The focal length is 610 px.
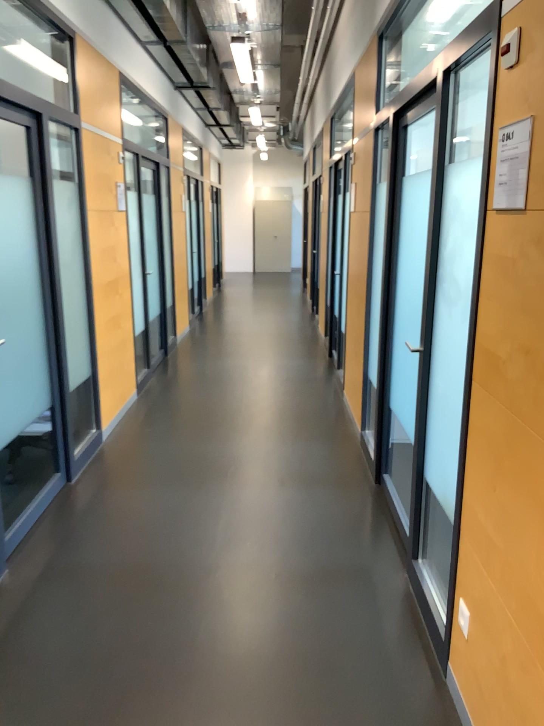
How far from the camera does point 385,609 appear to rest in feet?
8.06

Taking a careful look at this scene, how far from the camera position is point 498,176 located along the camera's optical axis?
61.7 inches

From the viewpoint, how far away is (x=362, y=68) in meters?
3.88

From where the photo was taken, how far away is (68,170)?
332cm

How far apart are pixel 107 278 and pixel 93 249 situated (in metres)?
0.27

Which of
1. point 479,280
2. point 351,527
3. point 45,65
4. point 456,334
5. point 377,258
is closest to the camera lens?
point 479,280

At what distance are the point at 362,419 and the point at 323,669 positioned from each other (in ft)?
7.19

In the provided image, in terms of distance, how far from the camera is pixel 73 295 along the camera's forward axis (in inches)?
142

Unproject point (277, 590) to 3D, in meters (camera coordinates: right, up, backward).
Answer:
(0.03, -1.00, -2.57)

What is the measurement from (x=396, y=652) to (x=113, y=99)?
3.79m

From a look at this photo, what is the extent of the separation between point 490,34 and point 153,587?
2.42 m

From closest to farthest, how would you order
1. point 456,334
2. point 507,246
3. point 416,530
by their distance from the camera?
point 507,246 → point 456,334 → point 416,530

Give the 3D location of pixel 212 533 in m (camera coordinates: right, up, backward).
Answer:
(-0.29, -0.89, -3.03)

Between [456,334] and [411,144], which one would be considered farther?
[411,144]

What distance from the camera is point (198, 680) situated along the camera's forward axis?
6.83ft

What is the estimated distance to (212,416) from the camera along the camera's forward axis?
473cm

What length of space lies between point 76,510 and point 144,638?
112 cm

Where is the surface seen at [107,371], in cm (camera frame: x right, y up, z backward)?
(-117, -12, -436)

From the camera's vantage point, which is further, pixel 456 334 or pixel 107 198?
pixel 107 198

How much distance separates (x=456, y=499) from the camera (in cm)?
193

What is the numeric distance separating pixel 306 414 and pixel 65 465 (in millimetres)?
1978

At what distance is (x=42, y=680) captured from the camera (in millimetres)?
2078

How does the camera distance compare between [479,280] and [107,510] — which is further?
[107,510]
